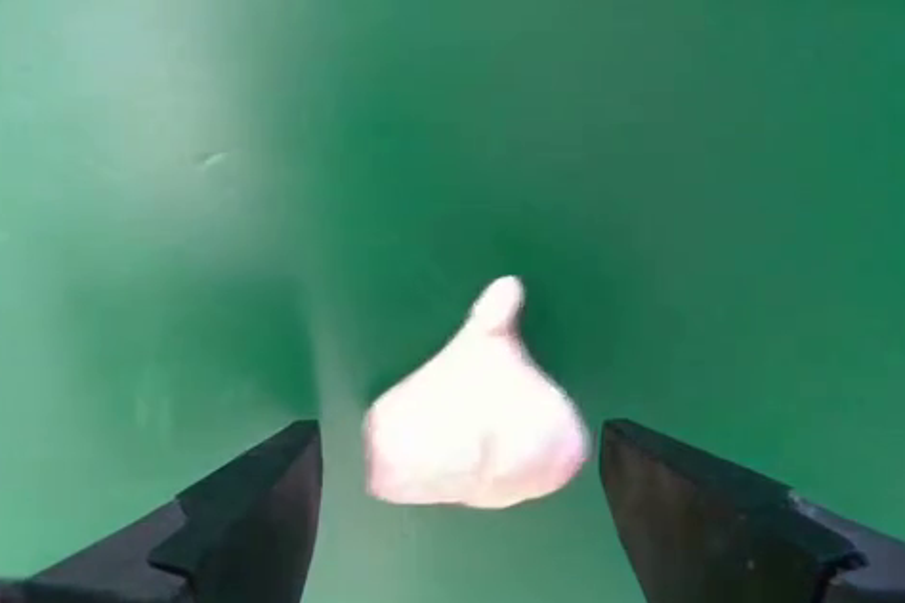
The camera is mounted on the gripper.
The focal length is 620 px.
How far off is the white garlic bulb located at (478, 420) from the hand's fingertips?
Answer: 9 millimetres
